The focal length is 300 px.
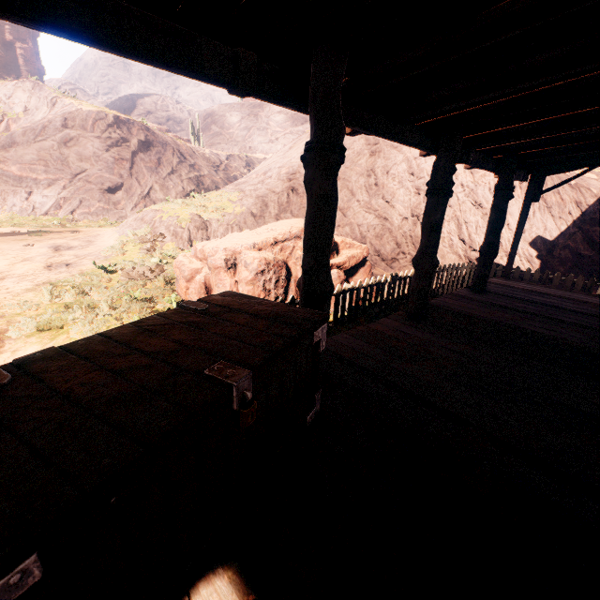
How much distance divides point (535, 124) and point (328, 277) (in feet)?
12.5

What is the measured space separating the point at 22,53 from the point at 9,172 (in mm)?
39338

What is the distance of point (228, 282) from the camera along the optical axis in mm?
6652

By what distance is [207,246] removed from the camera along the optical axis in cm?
701

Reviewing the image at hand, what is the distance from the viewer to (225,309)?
217 centimetres

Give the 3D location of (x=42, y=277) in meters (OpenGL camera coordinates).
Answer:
(-7.77, 0.69, -9.05)

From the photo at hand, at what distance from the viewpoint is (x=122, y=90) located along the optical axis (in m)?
73.9

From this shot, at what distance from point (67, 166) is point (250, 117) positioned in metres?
38.1

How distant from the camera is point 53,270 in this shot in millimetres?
9828

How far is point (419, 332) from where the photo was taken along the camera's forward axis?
418 cm

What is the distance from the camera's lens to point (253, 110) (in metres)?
54.9

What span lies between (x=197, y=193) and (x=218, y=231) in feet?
18.0

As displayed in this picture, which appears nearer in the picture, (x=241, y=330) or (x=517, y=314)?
(x=241, y=330)

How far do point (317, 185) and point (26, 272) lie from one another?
36.5ft

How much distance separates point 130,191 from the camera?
25953 millimetres

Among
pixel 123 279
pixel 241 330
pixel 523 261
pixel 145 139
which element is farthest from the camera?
pixel 145 139

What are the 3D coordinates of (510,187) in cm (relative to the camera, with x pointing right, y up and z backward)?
(404, 217, -576)

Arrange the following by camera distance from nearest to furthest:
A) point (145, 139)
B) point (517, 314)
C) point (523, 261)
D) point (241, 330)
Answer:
point (241, 330), point (517, 314), point (523, 261), point (145, 139)

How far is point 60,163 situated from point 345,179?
24.8m

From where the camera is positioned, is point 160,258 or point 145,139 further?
point 145,139

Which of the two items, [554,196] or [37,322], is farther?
[554,196]

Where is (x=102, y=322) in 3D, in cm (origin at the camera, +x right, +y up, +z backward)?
(-370, -43, -563)

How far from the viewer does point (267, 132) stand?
51.9 metres
